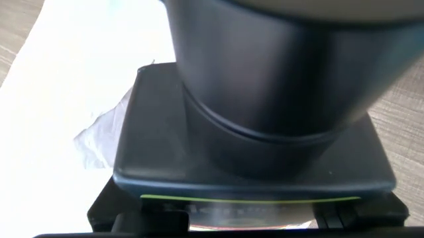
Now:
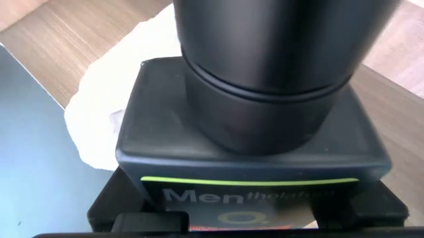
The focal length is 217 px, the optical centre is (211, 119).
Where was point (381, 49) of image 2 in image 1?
out of view
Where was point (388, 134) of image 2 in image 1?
out of view
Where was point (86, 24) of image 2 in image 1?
[15, 31]
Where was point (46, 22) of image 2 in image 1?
out of view
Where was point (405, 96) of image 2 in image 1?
out of view
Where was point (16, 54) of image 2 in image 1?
out of view
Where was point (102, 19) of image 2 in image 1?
[29, 17]
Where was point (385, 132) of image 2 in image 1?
out of view
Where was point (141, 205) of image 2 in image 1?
on the gripper
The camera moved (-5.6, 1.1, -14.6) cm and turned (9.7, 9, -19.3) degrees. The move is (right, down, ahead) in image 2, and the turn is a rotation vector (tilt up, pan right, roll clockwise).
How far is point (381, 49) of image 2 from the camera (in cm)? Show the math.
Match in image 1: out of view, so can't triangulate
Estimated depth ≈ 39.5 cm
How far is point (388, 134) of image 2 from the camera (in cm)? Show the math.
Match in image 1: out of view, so can't triangulate
Estimated depth ≈ 42.5 cm
